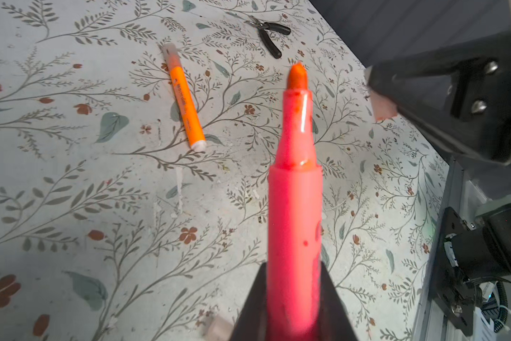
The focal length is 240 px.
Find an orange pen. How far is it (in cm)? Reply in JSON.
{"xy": [184, 98], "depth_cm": 25.7}
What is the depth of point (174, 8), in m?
0.34
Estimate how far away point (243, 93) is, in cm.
32.9
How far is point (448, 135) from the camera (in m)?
0.14
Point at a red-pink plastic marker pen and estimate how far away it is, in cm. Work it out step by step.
Location: (294, 263)
Edges: (268, 207), (321, 208)
Span in the image = √((321 − 268)² + (208 − 207)²) = 53 px
Physical span ≈ 1.4 cm
Depth = focal length × physical span ÷ span in the image = 240 × 1.4 ÷ 53 = 6.3 cm
